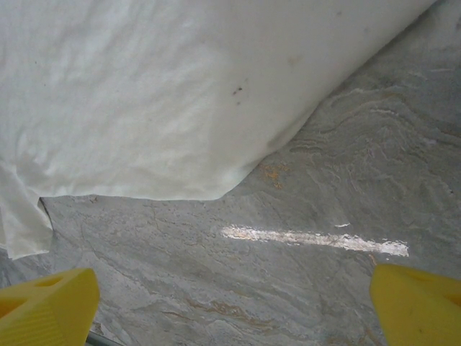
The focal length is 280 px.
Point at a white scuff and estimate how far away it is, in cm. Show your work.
Location: (346, 241)
Opposite edges: (222, 229), (407, 248)
Apparent size = √((407 - 222)² + (248 - 229)²) = 186 px
Real size ≈ 10.7 cm
Distance = focal length × real size / apparent size = 280 × 10.7 / 186 = 16.1 cm
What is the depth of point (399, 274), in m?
0.080
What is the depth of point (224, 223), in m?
0.189
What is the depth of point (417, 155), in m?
0.125
